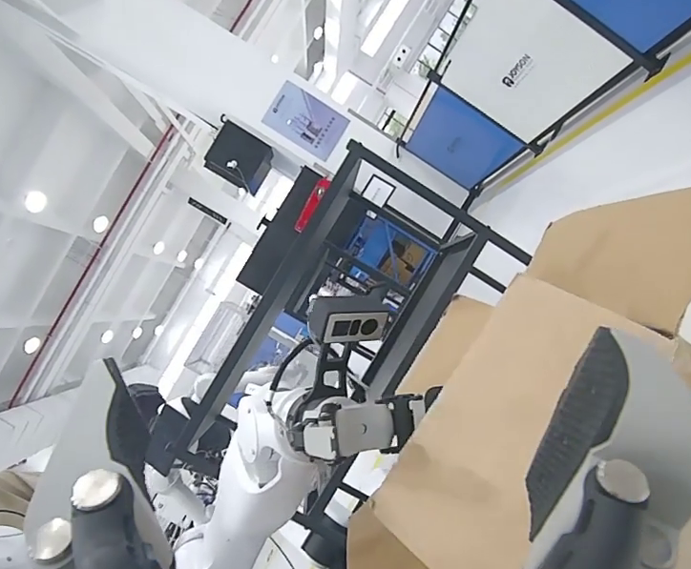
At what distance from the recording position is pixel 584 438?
0.263 ft

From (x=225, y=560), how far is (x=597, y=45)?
10.304 ft

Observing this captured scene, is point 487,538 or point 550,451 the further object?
point 487,538

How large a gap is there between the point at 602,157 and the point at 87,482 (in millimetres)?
2995

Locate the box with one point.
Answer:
(488,419)

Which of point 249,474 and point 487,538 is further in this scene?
point 249,474

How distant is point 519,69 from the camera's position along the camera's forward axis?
3.15 meters

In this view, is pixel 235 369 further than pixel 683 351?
Yes

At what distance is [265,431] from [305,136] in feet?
12.48

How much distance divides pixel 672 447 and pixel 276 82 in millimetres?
4302

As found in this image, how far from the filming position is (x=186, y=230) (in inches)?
226.80

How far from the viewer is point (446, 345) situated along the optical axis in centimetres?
66.3

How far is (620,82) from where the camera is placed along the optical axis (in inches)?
111.16

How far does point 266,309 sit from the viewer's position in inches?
38.82

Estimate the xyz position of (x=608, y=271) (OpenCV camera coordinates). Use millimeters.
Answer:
(230, -9, 395)

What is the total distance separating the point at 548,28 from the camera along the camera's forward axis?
2732 mm

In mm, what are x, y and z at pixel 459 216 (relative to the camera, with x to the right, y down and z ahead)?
(247, -138, 1018)

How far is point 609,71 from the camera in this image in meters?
2.75
